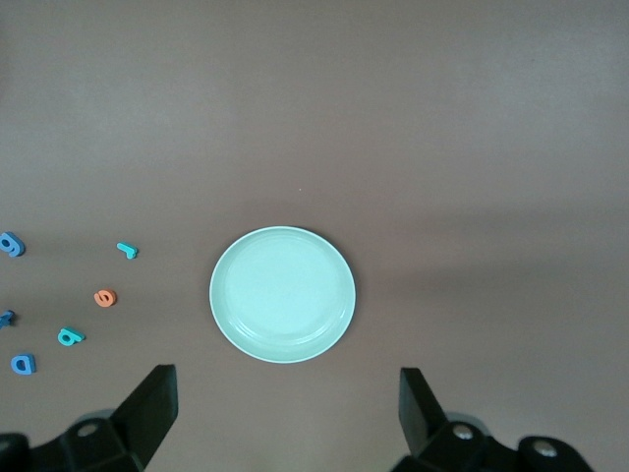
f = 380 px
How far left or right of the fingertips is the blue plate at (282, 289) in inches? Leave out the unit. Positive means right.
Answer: -1.3
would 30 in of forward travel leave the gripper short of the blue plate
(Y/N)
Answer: N.
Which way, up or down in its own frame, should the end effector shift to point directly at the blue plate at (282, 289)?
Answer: down
